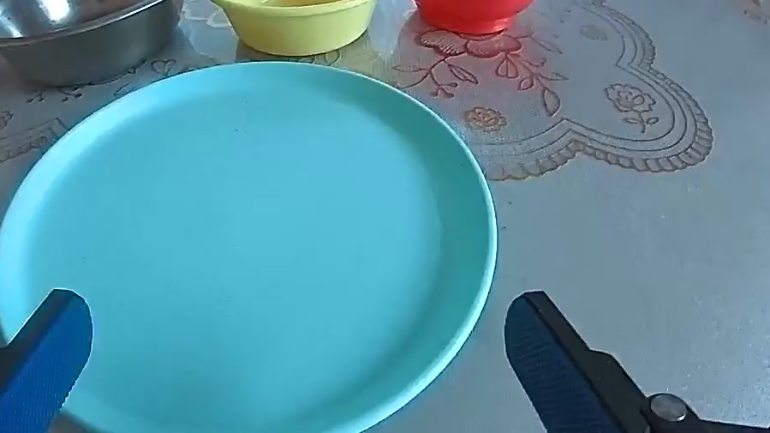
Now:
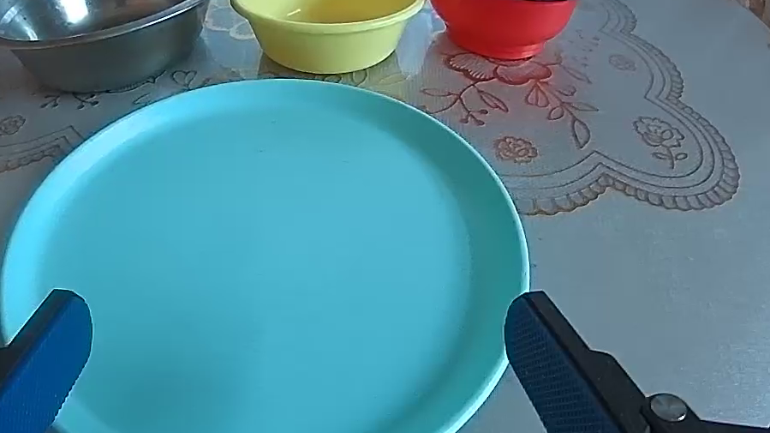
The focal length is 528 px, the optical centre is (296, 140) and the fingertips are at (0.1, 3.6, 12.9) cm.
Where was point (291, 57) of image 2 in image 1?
[265, 41]
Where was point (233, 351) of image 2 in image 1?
[214, 320]
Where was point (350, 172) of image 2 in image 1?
[324, 148]
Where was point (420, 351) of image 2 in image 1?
[393, 311]
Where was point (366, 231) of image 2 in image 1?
[339, 203]
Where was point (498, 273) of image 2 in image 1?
[467, 237]
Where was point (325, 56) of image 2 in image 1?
[297, 38]
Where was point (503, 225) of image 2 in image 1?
[471, 191]
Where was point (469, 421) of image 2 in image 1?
[440, 375]
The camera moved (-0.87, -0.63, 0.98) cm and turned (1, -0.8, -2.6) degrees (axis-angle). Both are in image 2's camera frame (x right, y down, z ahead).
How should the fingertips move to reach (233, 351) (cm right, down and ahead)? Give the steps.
In image 1: (214, 320)
Lens distortion: too large to triangulate
Estimated depth ≈ 17.0 cm
Right of the camera ≈ -2.2 cm
Down from the camera ≈ 7.2 cm
Offset = (right, down, depth) - fingertips = (-2.2, 7.2, 17.0) - (0.1, 3.6, 12.9) = (-2.3, 3.6, 4.1) cm
Would the fingertips close on that exact spot? no
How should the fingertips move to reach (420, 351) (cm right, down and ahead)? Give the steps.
In image 1: (393, 311)
Lens distortion: too large to triangulate
Estimated depth ≈ 16.4 cm
Right of the camera ≈ 4.2 cm
Down from the camera ≈ 7.1 cm
Offset = (right, down, depth) - fingertips = (4.2, 7.1, 16.4) - (0.1, 3.6, 12.9) = (4.1, 3.5, 3.5) cm
Would the fingertips close on that exact spot? no
